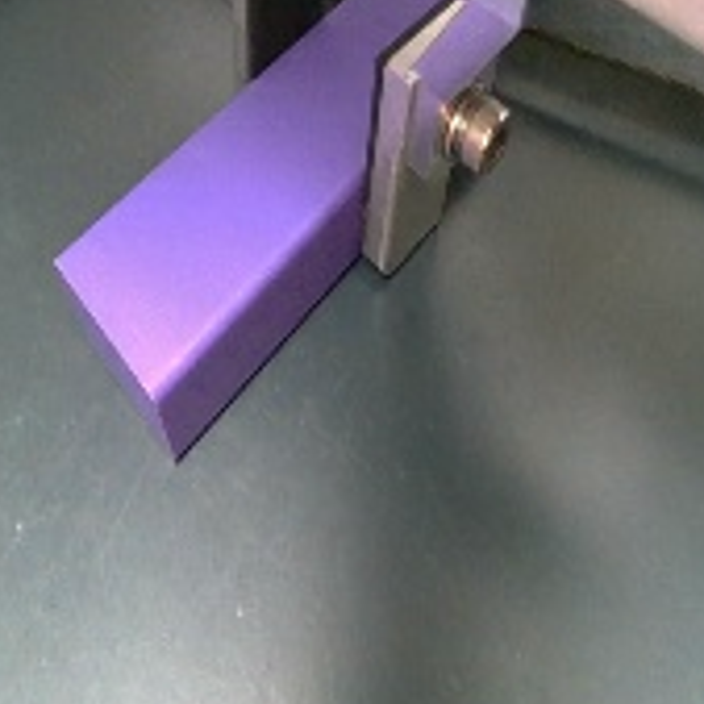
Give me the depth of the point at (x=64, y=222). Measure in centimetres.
Its depth is about 14.7 centimetres.
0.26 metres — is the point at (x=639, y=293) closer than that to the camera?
Yep.
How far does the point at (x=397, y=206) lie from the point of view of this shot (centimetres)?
13.6 centimetres from the camera.
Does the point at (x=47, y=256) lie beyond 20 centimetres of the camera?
Nope.
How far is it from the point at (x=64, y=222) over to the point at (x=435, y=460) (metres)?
Roughly 0.094 metres.
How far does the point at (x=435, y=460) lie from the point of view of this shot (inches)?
The depth is 5.0 inches.
